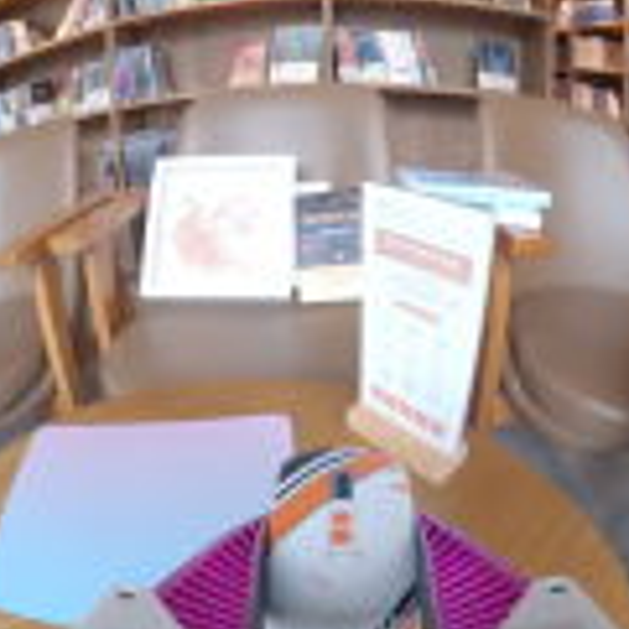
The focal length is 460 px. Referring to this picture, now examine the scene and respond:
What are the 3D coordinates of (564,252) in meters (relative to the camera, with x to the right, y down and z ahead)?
(0.528, -0.142, 0.863)

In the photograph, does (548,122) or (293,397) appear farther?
(548,122)

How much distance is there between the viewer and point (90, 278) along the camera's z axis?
72.8 cm

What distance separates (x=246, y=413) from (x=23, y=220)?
34.15 inches

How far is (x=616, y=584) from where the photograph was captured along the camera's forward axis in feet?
0.740

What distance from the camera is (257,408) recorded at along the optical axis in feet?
1.381

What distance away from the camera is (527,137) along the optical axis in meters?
0.830

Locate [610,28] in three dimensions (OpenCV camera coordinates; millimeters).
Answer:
(1827, -1891, 1969)

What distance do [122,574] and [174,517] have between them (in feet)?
0.208

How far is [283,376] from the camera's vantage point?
0.630 m

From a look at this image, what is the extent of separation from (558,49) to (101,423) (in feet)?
13.294

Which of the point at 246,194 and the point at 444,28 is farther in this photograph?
the point at 444,28

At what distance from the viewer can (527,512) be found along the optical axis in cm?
29.7

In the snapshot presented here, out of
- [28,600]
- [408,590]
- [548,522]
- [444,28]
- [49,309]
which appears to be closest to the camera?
[408,590]

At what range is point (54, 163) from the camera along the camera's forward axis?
0.896m

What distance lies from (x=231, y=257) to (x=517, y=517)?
686mm

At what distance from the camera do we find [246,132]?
2.902 ft

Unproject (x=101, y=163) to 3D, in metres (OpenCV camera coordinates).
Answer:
(-1.045, -0.747, 1.966)

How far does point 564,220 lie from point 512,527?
0.772 metres

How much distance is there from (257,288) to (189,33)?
1.531m

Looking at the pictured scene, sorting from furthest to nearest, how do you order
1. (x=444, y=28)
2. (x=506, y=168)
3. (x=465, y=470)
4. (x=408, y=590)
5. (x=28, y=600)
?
1. (x=444, y=28)
2. (x=506, y=168)
3. (x=465, y=470)
4. (x=28, y=600)
5. (x=408, y=590)

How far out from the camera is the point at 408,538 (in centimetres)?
13.0

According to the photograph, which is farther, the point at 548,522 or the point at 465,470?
the point at 465,470
